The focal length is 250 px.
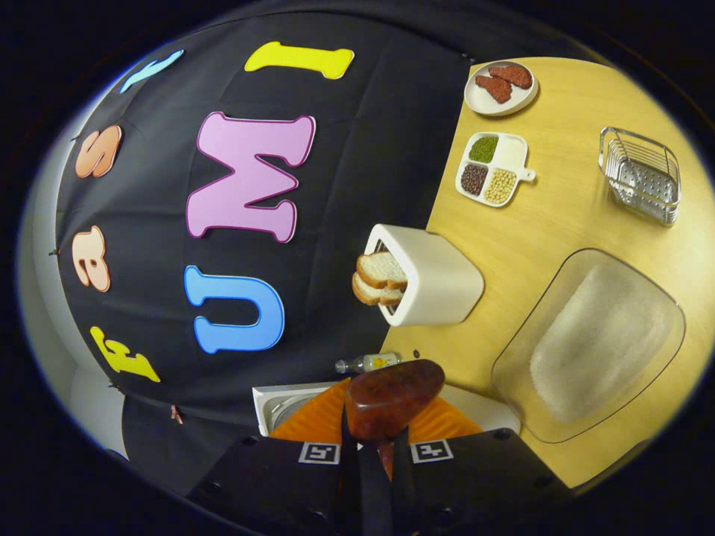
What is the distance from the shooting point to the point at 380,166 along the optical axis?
0.562 m

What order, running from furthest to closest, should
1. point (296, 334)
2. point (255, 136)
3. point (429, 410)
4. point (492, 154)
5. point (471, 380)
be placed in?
point (296, 334), point (255, 136), point (471, 380), point (492, 154), point (429, 410)

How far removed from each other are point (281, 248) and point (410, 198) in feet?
1.231

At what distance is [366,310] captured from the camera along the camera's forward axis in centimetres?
73.9

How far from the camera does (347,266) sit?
66.6 centimetres

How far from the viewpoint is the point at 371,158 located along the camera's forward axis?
21.51 inches

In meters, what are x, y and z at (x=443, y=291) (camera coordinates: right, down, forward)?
(0.136, 0.042, 0.359)

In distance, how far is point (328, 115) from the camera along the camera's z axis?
0.472 metres

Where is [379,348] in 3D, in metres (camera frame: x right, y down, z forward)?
(0.076, 0.325, 0.809)

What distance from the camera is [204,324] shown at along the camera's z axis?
0.603m

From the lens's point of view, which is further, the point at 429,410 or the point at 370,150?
the point at 370,150

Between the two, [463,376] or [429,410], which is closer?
[429,410]

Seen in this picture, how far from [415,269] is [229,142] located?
0.543 metres

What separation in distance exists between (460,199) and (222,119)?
614 millimetres

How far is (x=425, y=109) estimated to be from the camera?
0.508 m

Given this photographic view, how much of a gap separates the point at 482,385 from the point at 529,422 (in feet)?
0.449

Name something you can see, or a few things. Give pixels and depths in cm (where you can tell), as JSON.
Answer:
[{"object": "small plate", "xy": [500, 82]}, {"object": "wire basket", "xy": [643, 175]}, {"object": "toaster", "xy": [433, 277], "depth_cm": 34.6}, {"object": "clear rice container", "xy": [593, 343]}]

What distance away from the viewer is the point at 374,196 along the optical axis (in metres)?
0.595
